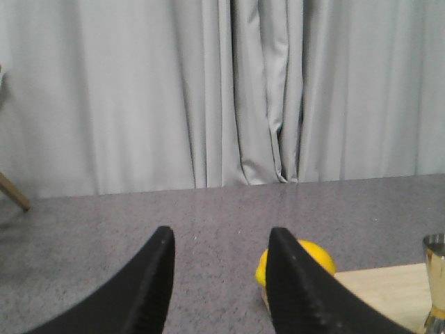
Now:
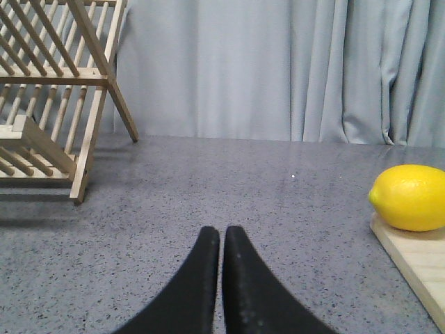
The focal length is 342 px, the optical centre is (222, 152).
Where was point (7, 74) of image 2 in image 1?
out of view
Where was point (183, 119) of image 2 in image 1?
[81, 177]
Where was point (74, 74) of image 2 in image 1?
out of view
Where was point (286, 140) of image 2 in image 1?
[191, 188]
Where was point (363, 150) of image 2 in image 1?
[260, 193]
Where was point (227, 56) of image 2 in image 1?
[123, 112]
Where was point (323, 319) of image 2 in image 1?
out of view
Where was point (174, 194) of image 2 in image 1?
[69, 284]
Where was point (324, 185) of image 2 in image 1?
[223, 245]
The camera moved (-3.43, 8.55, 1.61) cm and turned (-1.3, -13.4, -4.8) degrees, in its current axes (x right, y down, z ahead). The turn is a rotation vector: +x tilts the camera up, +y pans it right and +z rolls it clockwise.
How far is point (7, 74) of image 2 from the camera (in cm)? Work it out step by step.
Match in image 1: out of view, so can't triangulate
Estimated depth: about 46.6 cm
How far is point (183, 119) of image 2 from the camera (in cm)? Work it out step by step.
Match in image 1: (81, 177)
Lens distortion: small
With the camera's turn undone = (81, 177) rotated by (1.3, 13.4, 4.8) degrees = (167, 160)
Parallax in y = 160 - 119 = 41 px
Pixels from centre = 160 - 152 = 8 px
Depth = (focal length * move down - pixels from centre * move ahead) / parallax = (342 * 8.55 - 8 * 1.61) / 41 = (2924.1 - 12.88) / 41 = 2911.22 / 41 = 71.0 cm
